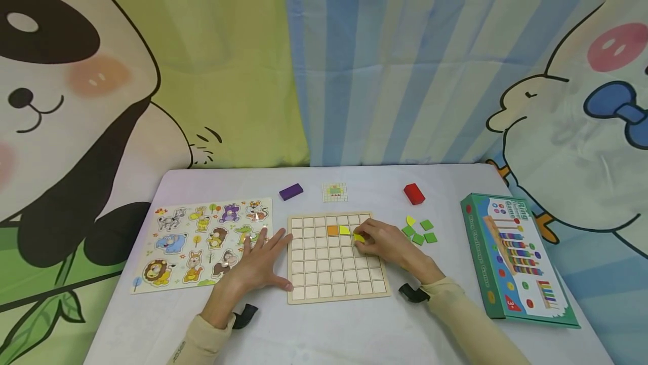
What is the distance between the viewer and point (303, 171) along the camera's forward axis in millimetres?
720

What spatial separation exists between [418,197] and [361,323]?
1.191 feet

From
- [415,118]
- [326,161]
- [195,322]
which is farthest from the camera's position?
[326,161]

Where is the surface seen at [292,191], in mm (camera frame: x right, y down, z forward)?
(-95, 26, 655)

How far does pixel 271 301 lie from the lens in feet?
1.627

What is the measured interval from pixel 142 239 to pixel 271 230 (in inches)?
11.93

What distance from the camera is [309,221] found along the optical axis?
0.608 meters

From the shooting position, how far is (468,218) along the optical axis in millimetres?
611

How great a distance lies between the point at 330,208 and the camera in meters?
0.636

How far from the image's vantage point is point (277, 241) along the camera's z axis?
0.545 m

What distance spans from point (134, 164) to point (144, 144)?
0.060 meters

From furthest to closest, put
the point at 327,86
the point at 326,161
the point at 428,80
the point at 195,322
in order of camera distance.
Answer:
the point at 326,161 → the point at 428,80 → the point at 327,86 → the point at 195,322

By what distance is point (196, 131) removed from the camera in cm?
57.6

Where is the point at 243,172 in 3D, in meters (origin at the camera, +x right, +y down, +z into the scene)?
(-0.250, -0.034, 0.713)

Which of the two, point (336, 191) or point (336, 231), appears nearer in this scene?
point (336, 231)

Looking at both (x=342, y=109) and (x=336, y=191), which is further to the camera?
(x=336, y=191)

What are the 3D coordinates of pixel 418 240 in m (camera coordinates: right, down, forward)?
(0.230, 0.158, 0.591)

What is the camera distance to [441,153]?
71.4 cm

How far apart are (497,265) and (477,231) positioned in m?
0.090

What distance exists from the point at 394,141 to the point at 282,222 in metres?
0.390

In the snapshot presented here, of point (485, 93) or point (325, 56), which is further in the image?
point (485, 93)

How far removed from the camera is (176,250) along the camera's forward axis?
550mm

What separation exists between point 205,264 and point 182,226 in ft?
0.419
